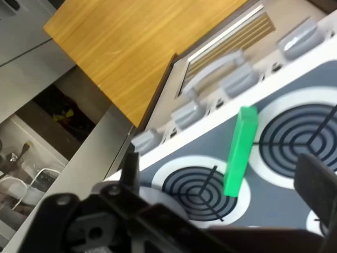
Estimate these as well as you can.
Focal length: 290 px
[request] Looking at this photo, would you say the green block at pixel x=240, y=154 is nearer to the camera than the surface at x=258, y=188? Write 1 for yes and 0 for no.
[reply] 1
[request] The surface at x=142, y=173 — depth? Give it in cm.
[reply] 34.2 cm.
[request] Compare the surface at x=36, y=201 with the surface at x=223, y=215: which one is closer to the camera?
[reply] The surface at x=223, y=215.
